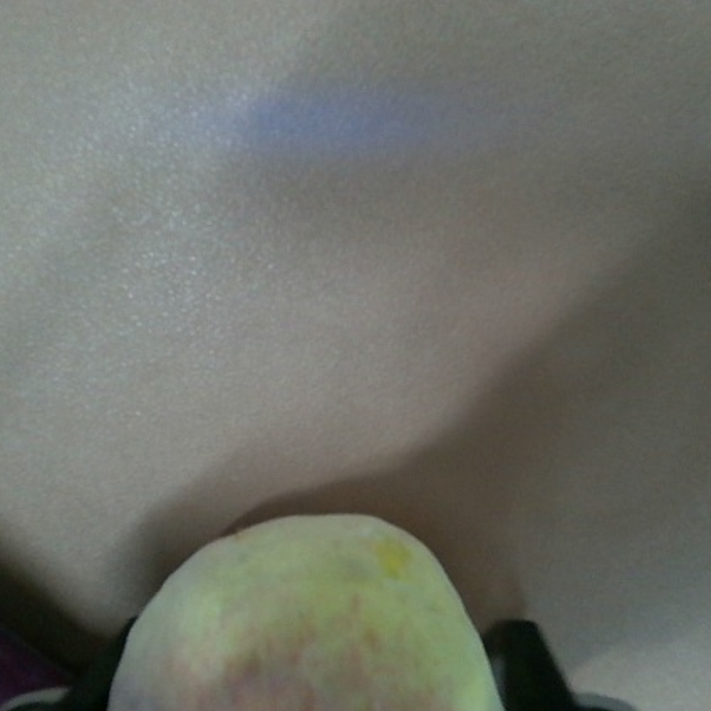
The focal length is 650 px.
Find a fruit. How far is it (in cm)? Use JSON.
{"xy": [304, 666], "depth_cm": 10.5}
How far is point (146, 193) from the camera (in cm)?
12.3
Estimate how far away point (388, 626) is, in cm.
11.1
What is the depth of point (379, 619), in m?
0.111
